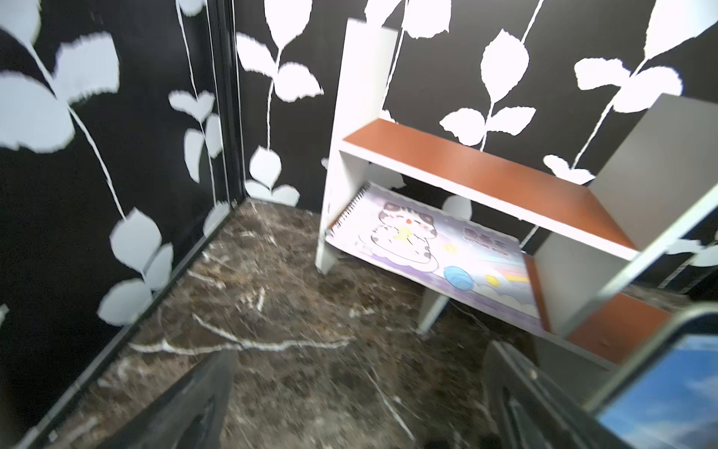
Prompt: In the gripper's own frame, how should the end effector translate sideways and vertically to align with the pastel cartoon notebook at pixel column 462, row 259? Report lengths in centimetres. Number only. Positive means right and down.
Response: (15.8, 12.6)

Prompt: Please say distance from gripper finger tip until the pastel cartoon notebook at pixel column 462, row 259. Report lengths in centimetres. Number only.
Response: 31.1

